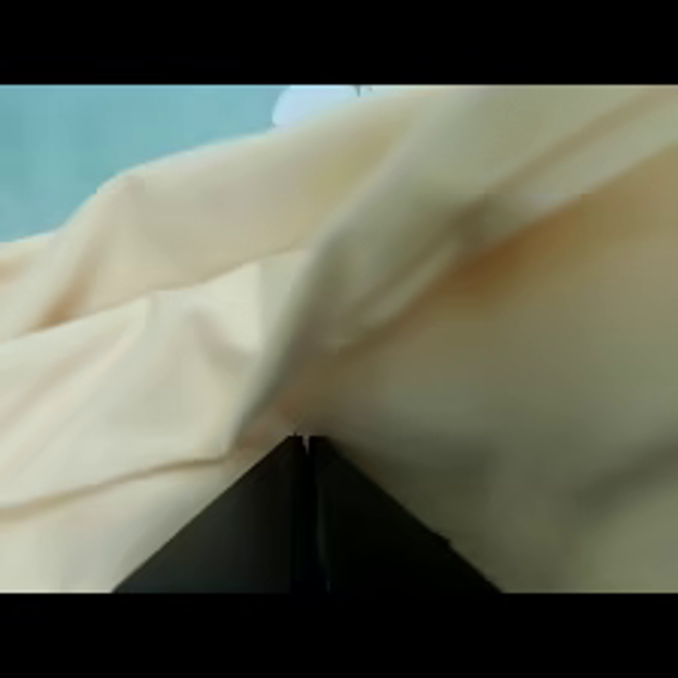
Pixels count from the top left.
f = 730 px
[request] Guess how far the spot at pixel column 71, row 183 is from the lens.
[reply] 21.9 cm
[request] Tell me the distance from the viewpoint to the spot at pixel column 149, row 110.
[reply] 23.5 cm
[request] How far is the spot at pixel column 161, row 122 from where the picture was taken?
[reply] 23.9 cm
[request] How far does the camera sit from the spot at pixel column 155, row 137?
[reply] 23.9 cm
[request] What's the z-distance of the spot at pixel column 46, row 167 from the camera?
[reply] 21.3 cm
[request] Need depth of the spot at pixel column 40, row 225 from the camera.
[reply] 21.4 cm
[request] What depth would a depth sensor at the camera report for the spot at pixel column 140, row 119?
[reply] 23.3 cm
